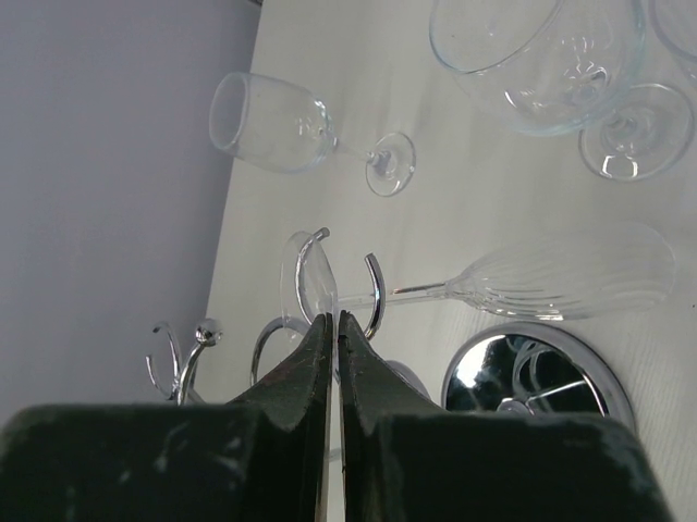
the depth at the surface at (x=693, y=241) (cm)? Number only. 27.1
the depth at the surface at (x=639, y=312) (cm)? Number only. 28.9
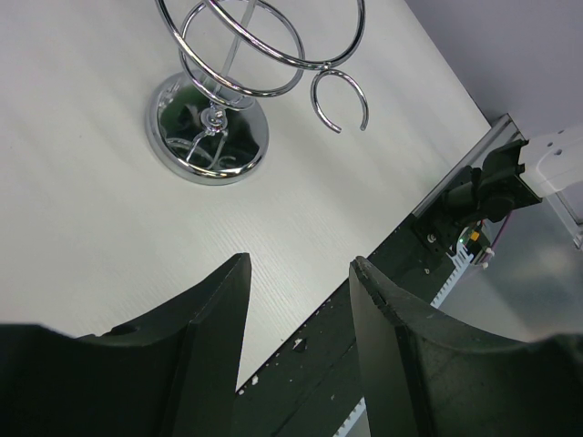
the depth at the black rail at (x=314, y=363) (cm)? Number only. 41.6
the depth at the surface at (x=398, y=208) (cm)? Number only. 54.2
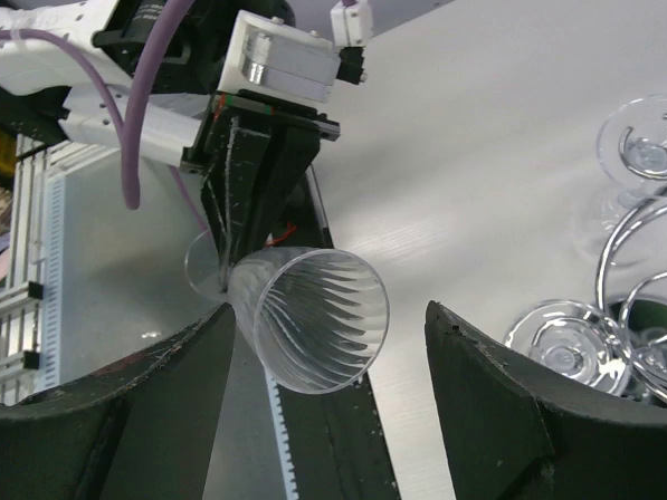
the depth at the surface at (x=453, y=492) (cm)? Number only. 45.5
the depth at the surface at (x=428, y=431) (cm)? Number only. 48.3
